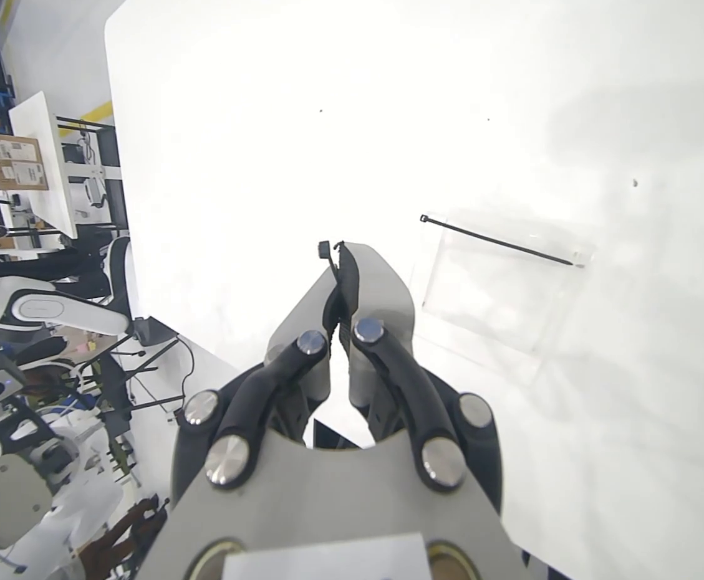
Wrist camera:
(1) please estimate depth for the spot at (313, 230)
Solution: About 12.0 inches from the camera.
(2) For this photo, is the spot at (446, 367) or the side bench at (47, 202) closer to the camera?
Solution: The spot at (446, 367) is nearer the lens.
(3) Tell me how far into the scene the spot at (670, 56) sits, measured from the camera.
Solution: 5.4 inches.
